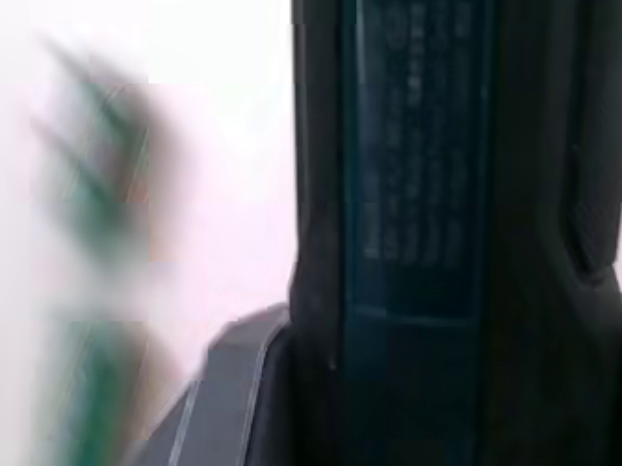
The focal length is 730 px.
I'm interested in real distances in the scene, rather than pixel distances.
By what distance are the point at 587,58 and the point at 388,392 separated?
1.39 inches

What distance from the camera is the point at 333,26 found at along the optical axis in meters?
0.07

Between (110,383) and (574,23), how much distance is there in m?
0.15

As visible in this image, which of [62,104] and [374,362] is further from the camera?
[62,104]

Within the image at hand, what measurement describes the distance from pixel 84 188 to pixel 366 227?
151 millimetres

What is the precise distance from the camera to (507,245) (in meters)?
0.06

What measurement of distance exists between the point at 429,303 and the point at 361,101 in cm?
1.9

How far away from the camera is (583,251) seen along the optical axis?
0.212ft

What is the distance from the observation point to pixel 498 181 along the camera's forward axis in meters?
0.06

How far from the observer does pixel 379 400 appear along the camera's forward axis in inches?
2.75

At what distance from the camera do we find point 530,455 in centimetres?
6.9

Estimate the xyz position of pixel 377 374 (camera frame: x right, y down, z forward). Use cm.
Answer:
(0.6, 1.4, 6.9)

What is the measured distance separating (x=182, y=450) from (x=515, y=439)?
0.03 meters

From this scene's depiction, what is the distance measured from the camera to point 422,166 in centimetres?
6.3

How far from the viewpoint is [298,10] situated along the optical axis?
70mm

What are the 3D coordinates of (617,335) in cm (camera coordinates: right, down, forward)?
(3.1, 1.0, 7.1)

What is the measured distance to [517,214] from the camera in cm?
6.3

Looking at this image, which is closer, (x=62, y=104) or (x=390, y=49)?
(x=390, y=49)

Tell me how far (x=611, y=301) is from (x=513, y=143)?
0.02 m

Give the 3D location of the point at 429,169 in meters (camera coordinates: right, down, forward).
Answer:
(0.010, -0.005, 0.063)
